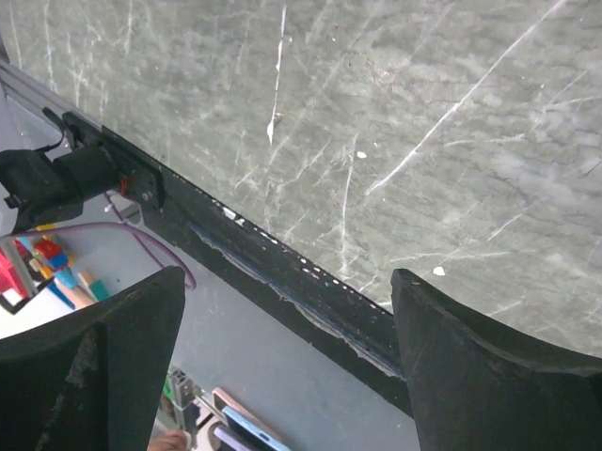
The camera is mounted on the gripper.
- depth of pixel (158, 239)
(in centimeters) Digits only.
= 58
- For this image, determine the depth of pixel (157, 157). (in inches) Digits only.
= 19
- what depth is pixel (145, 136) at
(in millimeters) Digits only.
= 475
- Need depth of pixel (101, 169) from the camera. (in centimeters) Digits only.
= 51
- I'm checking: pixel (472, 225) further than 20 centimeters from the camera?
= Yes
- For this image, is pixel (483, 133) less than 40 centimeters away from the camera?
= Yes
